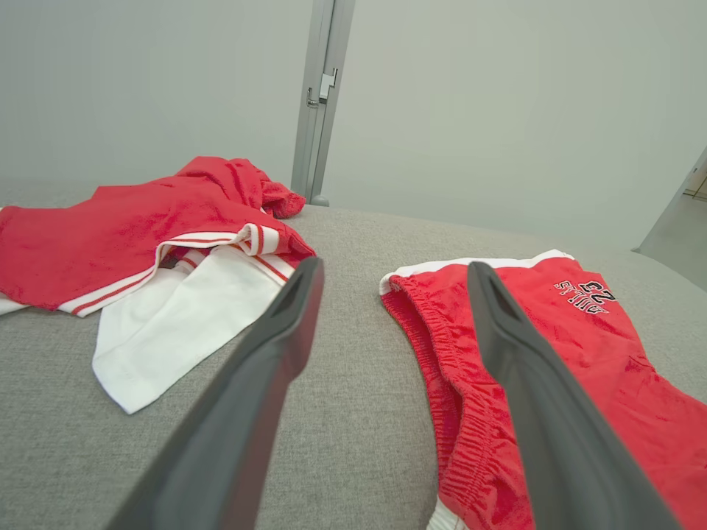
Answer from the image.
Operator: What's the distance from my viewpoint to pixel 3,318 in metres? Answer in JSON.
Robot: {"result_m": 0.225}
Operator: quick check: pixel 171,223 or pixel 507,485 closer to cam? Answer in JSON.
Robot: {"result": "pixel 507,485"}
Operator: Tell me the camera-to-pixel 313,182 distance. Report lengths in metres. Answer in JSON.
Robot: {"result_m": 0.740}
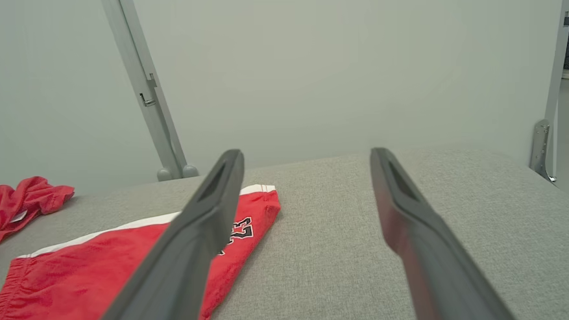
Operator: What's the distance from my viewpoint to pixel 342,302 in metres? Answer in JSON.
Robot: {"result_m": 0.271}
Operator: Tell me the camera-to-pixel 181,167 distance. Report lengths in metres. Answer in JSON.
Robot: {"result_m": 0.849}
